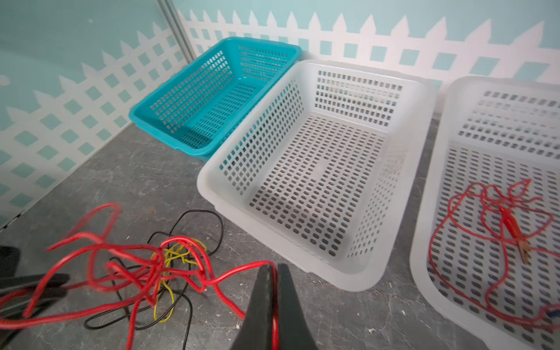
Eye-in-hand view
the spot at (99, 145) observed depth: 62 cm
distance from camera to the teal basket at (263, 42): 51 cm
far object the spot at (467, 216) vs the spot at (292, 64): the spot at (292, 64)
